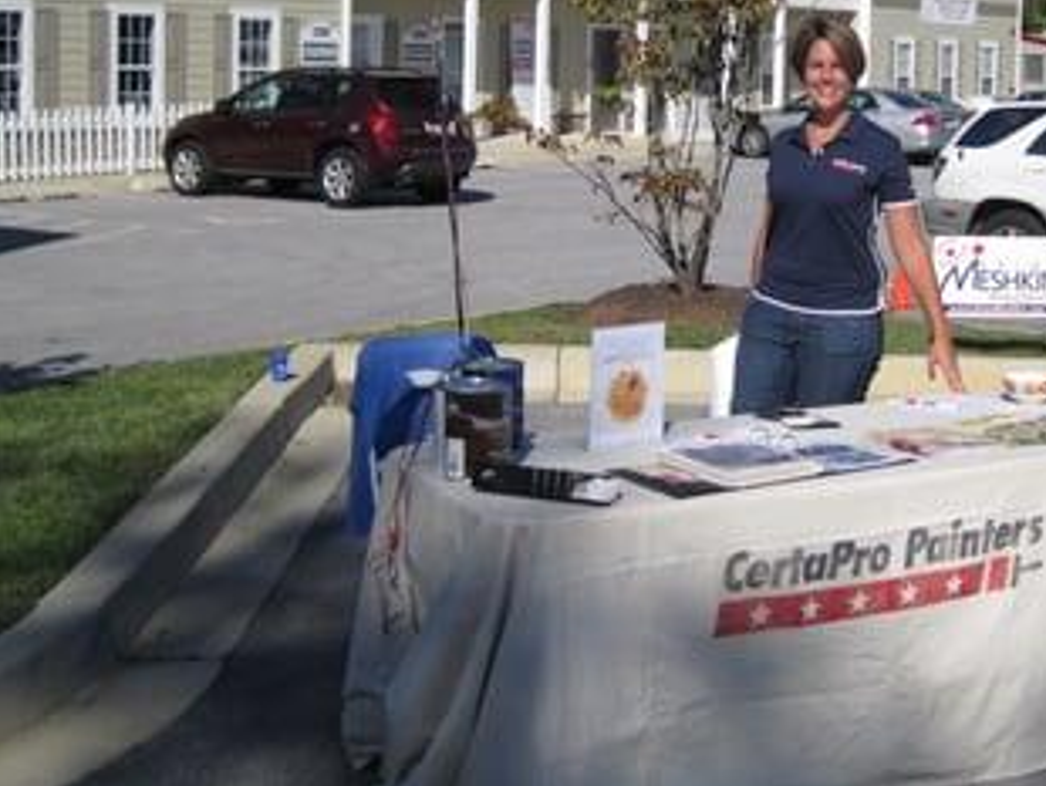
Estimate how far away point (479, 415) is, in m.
4.559
